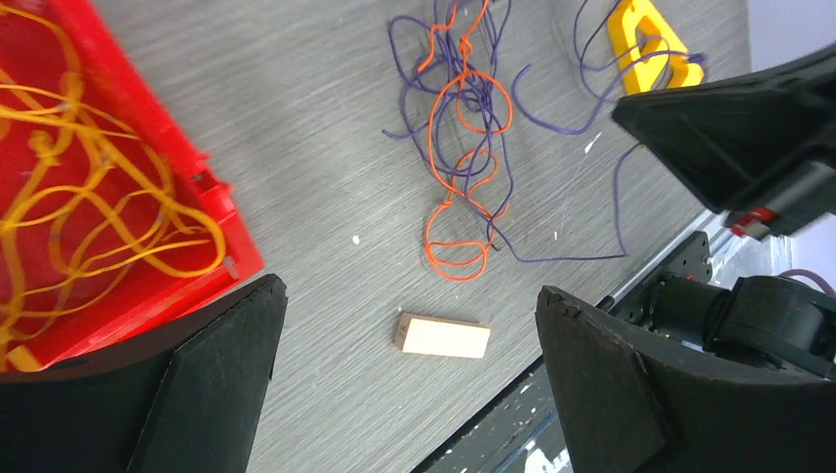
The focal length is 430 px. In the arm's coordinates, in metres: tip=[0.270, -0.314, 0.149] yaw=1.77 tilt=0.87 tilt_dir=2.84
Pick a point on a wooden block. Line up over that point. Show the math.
Wooden block: pixel (431, 335)
Spot straight below the gripper: (304, 241)
Gap right in the image ~ 0.086 m
Gap up in the image ~ -0.073 m
Image right, in the arm's axes = (cos(yaw), sin(yaw)) = (cos(1.77), sin(1.77)) = (-0.198, 0.980)
Image up, in the arm's axes = (-sin(yaw), cos(yaw)) = (-0.980, -0.198)
Move = gap right * image right + gap up * image up = 0.086 * (-0.198, 0.980) + (-0.073) * (-0.980, -0.198) = (0.055, 0.099) m
Target = tip + move = (0.270, -0.314) + (0.055, 0.099) = (0.325, -0.215) m
Length of the move = sqrt(0.055**2 + 0.099**2) = 0.113 m
Already lined up (within 0.02 m)? 0.113 >= 0.02, so no
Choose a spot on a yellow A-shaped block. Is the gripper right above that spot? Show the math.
Yellow A-shaped block: pixel (640, 19)
Spot straight below the gripper: (304, 241)
Gap right in the image ~ 0.285 m
Gap up in the image ~ 0.174 m
Image right, in the arm's axes = (cos(yaw), sin(yaw)) = (cos(1.77), sin(1.77)) = (-0.198, 0.980)
Image up, in the arm's axes = (-sin(yaw), cos(yaw)) = (-0.980, -0.198)
Move = gap right * image right + gap up * image up = 0.285 * (-0.198, 0.980) + 0.174 * (-0.980, -0.198) = (-0.227, 0.245) m
Target = tip + move = (0.270, -0.314) + (-0.227, 0.245) = (0.043, -0.069) m
Length of the move = sqrt((-0.227)**2 + 0.245**2) = 0.334 m
Lined up (within 0.02 m)? 0.334 >= 0.02, so no
